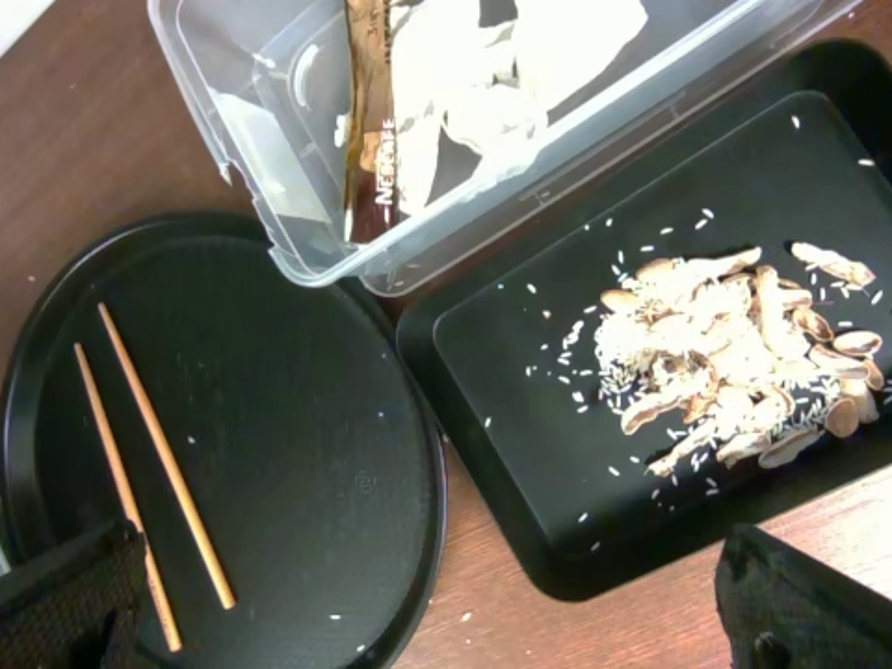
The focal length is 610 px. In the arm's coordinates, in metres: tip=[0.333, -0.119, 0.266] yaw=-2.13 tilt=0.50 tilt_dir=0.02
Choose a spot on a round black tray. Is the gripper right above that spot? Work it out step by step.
Round black tray: at (287, 400)
Spot straight below the gripper: (561, 385)
Error right in the picture ≈ -0.181 m
Error up in the picture ≈ -0.016 m
Picture right, in the arm's axes = (cos(yaw), sin(yaw)) = (cos(-2.13), sin(-2.13)) = (-0.531, -0.848)
Picture up, in the arm's axes = (-sin(yaw), cos(yaw)) = (0.848, -0.531)
Move = error right × picture right + error up × picture up = -0.181 × (-0.531, -0.848) + (-0.016) × (0.848, -0.531) = (0.083, 0.162) m
New position = tip + move = (0.333, -0.119) + (0.083, 0.162) = (0.416, 0.043) m
Length of the move = √(0.083² + 0.162²) = 0.182 m
Lined up (within 0.02 m)? 0.182 ≥ 0.02, so no
